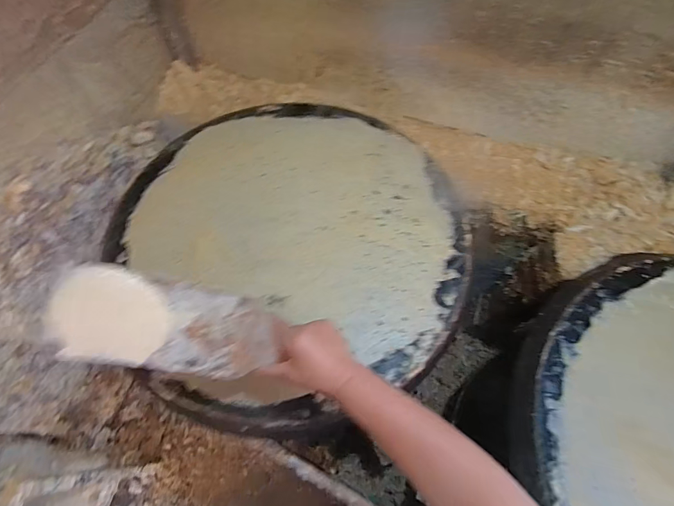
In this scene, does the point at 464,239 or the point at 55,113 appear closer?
the point at 464,239

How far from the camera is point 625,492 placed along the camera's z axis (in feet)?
1.43

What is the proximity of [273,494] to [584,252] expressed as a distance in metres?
1.08

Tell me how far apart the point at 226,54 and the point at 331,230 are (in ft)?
2.05

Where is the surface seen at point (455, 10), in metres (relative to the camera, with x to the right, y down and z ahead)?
(0.215, -0.440, 0.670)

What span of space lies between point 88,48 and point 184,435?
108.9 cm

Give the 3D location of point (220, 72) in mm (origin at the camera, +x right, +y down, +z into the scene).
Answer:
(-311, -480, 984)

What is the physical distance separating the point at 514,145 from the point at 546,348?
1.693 feet

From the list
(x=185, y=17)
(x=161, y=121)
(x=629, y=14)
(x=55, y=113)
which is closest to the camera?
(x=629, y=14)

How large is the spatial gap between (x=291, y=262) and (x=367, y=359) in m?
0.20

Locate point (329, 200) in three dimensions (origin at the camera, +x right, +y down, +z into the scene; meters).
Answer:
(-0.013, -0.095, 0.668)

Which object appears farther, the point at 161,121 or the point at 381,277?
the point at 161,121

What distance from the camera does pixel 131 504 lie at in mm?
1057

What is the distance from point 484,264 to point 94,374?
4.121 ft

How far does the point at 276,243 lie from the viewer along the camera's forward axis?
0.64 metres

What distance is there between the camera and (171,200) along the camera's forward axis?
27.22 inches

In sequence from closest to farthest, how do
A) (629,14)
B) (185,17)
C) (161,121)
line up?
(629,14) < (185,17) < (161,121)

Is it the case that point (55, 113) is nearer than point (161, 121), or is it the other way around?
point (55, 113)

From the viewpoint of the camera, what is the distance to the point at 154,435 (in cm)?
118.0

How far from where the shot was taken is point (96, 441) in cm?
112.5

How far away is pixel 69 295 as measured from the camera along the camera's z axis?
415 millimetres

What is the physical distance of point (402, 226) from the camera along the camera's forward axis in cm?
64.6

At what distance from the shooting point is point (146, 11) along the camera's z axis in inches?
32.41
